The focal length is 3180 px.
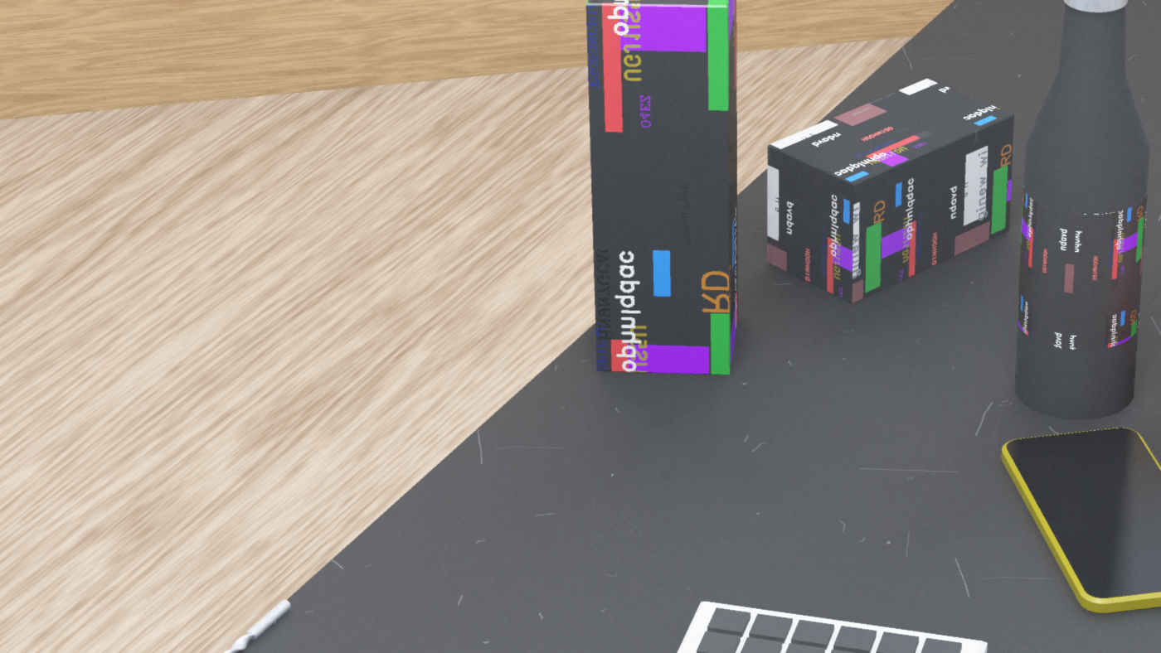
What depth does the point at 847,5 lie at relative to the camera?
408.7 centimetres

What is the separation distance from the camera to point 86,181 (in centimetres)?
382.1

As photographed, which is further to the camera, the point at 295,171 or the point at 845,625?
the point at 295,171

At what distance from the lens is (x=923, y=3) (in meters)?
4.103

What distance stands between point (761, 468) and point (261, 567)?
157.8cm

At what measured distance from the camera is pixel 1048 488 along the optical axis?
151.5cm

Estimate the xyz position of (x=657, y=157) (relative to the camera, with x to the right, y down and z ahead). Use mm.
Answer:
(38, -84, 1577)

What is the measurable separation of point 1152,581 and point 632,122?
342mm

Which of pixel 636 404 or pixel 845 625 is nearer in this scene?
pixel 845 625

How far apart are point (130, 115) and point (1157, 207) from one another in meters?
2.375

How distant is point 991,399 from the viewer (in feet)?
5.266

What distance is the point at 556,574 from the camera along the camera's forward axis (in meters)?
1.477

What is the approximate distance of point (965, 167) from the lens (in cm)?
171.8

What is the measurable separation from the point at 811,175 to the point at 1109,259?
20.1 cm

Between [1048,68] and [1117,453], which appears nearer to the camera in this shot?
[1117,453]

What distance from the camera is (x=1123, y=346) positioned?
1.573m

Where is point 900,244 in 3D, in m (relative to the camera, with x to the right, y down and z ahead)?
(0.171, -0.044, 1.704)
